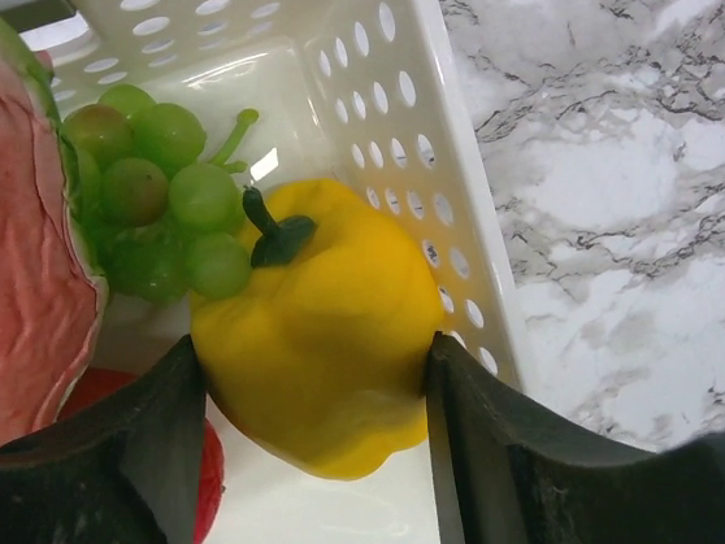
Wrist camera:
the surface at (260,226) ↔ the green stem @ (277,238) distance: 0.006 m.
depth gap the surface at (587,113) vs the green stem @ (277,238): 0.078 m.
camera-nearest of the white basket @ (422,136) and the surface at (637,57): The white basket @ (422,136).
